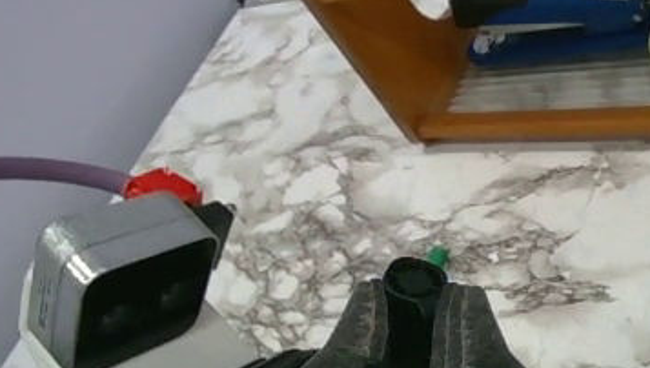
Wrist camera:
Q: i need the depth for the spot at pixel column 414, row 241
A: About 555 mm.
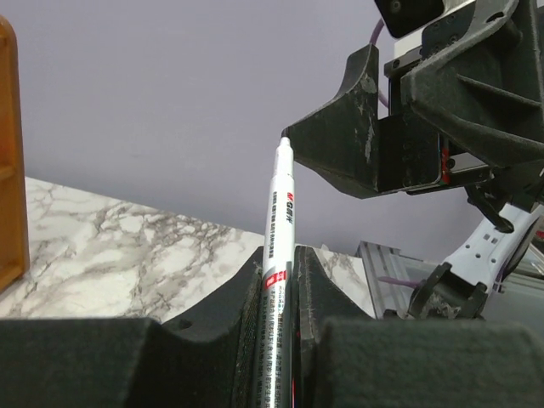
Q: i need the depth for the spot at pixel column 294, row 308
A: About 102 mm.
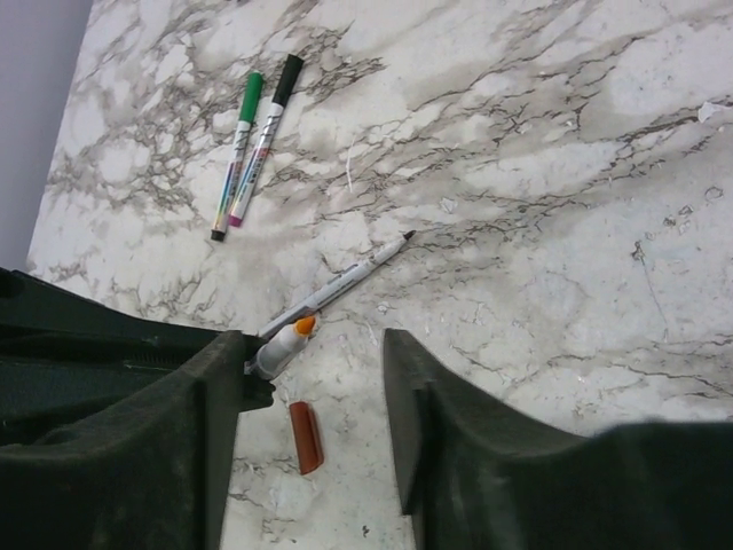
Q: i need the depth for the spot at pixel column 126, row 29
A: About 598 mm.
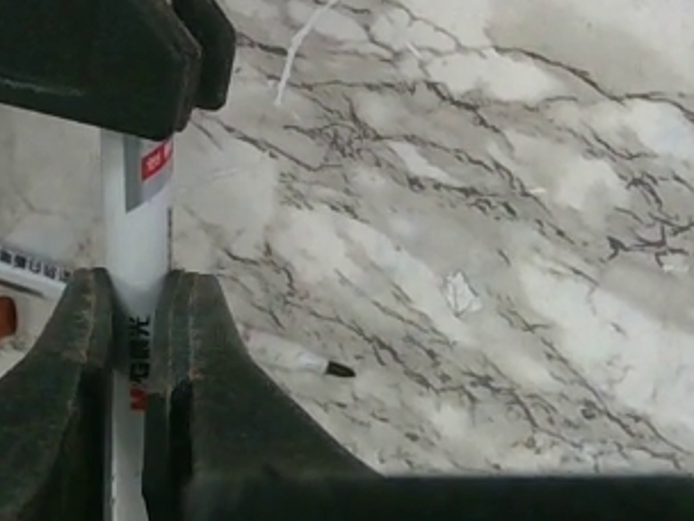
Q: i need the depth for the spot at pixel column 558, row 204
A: About 276 mm.
